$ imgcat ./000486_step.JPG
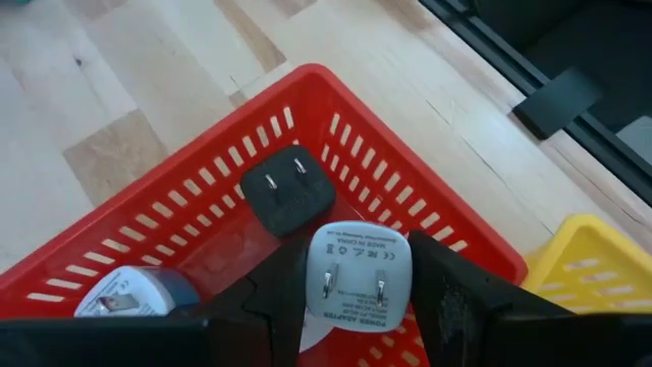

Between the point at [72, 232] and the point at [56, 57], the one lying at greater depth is the point at [56, 57].
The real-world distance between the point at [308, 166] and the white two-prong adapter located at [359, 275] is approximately 0.057 m.
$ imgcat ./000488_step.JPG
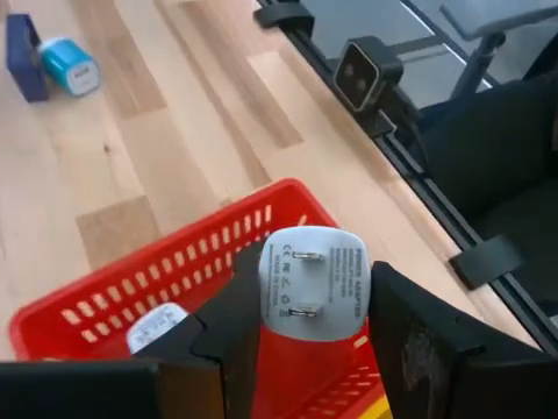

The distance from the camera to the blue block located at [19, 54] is 0.274 m.
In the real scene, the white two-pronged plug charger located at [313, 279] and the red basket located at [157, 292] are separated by 0.133 m, point to point.
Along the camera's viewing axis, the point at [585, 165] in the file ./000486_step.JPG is 0.185 m out.
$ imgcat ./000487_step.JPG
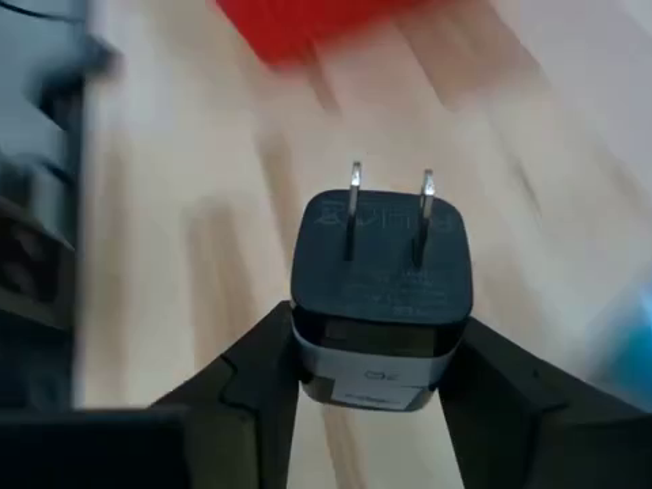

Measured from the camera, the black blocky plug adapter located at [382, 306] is 0.072 m away.
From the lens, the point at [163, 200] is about 0.215 m away.
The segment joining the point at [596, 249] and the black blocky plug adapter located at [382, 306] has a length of 0.115 m.
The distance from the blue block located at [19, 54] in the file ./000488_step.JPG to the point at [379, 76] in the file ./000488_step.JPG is 0.267 m.
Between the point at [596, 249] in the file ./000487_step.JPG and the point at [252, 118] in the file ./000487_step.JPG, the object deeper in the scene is the point at [252, 118] in the file ./000487_step.JPG.
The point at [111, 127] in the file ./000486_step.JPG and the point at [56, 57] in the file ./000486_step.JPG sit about 0.063 m from each other.
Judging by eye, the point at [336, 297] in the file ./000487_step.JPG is 0.074 m from the camera.
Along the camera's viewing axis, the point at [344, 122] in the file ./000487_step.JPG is 0.208 m out.
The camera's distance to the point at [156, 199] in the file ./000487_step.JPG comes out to 0.217 m.
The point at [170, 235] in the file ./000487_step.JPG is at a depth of 0.204 m.
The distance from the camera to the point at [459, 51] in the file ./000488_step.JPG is 1.936 m.
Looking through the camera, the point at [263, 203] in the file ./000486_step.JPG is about 0.130 m away.
